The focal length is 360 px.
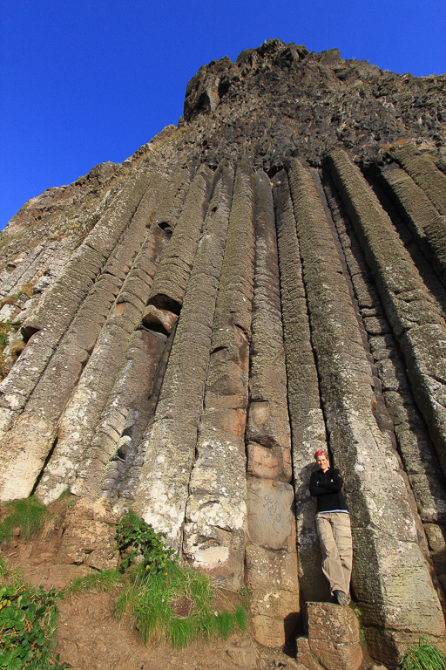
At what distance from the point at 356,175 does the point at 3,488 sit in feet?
31.3

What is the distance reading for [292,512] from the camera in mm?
4430

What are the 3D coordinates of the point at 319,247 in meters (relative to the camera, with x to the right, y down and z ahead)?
(1.94, -1.76, 7.27)

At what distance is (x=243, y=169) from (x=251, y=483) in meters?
9.11

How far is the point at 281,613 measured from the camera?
375 cm

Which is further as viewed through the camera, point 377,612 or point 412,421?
point 412,421

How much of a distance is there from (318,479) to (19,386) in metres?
4.45

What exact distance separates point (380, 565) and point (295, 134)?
1187cm

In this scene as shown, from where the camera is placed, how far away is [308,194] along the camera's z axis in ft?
29.2

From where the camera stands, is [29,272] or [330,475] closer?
[330,475]

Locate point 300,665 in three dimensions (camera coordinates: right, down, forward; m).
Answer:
(0.66, 2.82, 3.09)

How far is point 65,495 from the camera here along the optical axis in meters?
4.46

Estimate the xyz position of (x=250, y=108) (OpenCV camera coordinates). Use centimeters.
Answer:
(98, -806, 1285)

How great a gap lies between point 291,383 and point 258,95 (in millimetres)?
12345

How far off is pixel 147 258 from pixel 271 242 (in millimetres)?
2818

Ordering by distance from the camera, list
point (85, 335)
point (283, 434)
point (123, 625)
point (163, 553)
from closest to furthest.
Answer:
point (123, 625) < point (163, 553) < point (283, 434) < point (85, 335)

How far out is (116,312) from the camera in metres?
6.58

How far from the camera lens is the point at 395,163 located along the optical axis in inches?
363

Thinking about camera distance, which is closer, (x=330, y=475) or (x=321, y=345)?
(x=330, y=475)

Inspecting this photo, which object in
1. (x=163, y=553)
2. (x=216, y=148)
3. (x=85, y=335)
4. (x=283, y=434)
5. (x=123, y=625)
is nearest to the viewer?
(x=123, y=625)

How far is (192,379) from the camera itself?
212 inches

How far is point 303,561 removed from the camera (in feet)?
13.4

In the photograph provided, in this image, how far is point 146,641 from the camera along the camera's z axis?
299 cm
